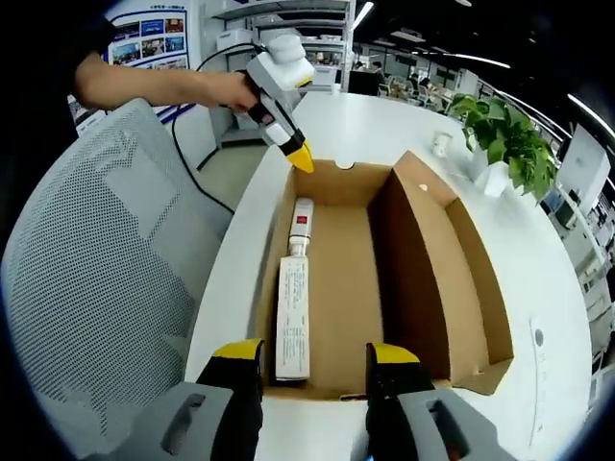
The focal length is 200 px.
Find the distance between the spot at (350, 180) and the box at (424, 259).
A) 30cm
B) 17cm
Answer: B
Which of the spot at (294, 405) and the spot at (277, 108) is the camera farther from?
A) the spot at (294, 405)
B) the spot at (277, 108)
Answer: B
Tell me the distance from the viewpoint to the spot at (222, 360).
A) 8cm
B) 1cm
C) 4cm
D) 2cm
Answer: A
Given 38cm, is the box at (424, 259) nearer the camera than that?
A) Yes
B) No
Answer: A
